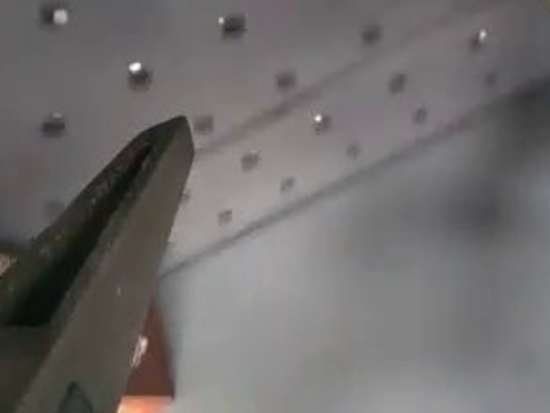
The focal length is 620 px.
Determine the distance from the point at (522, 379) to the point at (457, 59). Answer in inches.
3.6 in
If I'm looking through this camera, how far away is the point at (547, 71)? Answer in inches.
7.1 in
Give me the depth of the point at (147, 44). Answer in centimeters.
14.0 cm
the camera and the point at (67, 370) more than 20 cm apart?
no
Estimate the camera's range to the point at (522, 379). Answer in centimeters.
17.2 cm
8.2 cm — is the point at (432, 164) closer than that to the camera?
no
